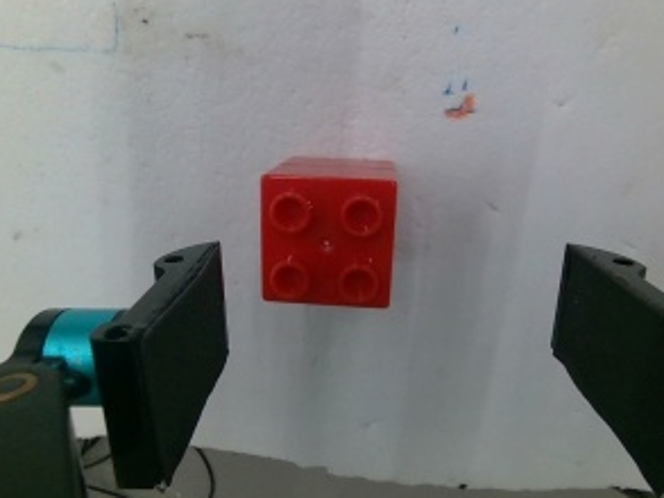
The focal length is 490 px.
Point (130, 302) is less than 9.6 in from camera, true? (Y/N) Y.
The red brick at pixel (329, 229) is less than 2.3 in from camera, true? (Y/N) N.
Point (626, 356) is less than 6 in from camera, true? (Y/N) Y.
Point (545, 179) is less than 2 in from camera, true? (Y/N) N.
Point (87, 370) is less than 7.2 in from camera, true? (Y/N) Y.
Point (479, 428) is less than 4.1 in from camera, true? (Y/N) N.
